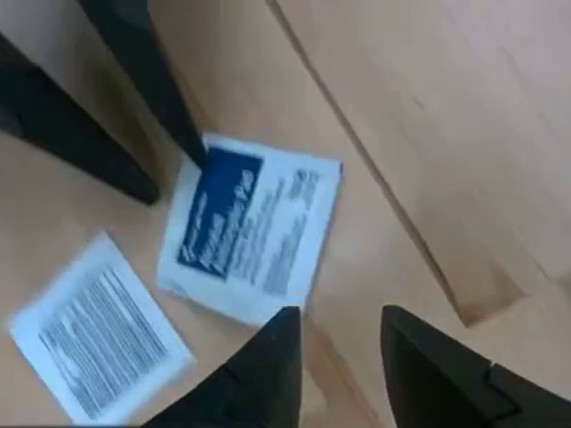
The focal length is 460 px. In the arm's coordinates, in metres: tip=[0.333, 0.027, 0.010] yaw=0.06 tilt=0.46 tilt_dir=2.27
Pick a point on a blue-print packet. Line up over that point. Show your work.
Blue-print packet: at (251, 226)
Spot straight below the gripper: (365, 322)
Gap right in the image ≈ -0.033 m
Gap up in the image ≈ 0.027 m
Image right, in the arm's axes = (cos(yaw), sin(yaw)) = (cos(0.06), sin(0.06)) = (0.998, 0.060)
Image up, in the arm's axes = (-sin(yaw), cos(yaw)) = (-0.060, 0.998)
Move = gap right * image right + gap up * image up = -0.033 * (0.998, 0.060) + 0.027 * (-0.060, 0.998) = (-0.035, 0.025) m
Goal = tip + move = (0.333, 0.027) + (-0.035, 0.025) = (0.298, 0.052) m
Length of the move = sqrt((-0.035)^2 + 0.025^2) = 0.043 m
Already lined up (within 0.02 m)? 0.043 >= 0.02, so no
